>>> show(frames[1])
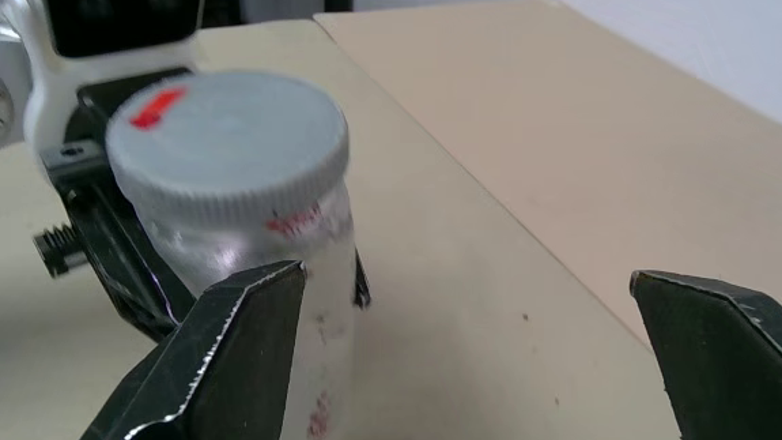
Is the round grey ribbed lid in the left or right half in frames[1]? Left.
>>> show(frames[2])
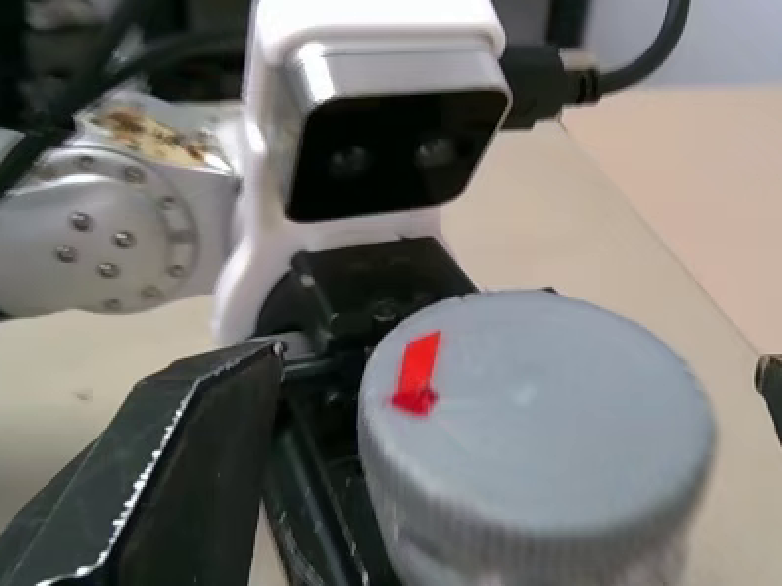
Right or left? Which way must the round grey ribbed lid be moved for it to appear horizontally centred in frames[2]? Left.
